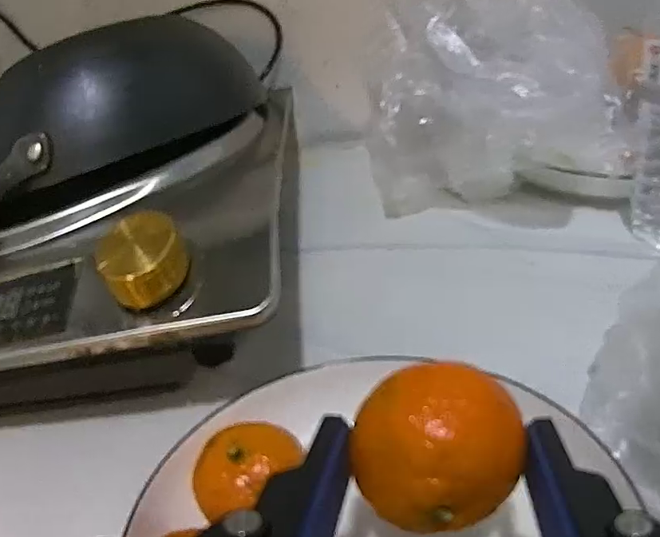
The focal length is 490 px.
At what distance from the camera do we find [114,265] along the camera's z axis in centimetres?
18.6

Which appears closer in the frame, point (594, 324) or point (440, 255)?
point (594, 324)

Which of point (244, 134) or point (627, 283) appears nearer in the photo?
point (627, 283)

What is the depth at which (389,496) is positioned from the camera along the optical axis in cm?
10.0

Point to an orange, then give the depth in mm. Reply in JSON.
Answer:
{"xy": [436, 446], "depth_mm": 96}

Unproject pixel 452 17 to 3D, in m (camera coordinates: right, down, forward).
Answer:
(0.076, -0.176, 0.302)

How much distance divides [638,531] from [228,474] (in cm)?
12.3

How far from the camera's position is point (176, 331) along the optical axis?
0.19m

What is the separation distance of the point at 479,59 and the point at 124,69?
0.25 meters

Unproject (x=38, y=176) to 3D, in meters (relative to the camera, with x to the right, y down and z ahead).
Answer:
(-0.198, -0.064, 0.282)

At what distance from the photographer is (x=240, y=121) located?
0.36 metres

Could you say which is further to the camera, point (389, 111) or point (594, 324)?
point (389, 111)

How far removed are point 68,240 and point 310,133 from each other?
15.90 inches

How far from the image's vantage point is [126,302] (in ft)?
0.64

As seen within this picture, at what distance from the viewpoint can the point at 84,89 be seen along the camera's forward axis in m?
0.30

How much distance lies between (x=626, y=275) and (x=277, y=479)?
0.927 feet

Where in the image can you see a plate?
(567,434)

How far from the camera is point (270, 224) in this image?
0.23 meters

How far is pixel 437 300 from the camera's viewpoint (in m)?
0.29
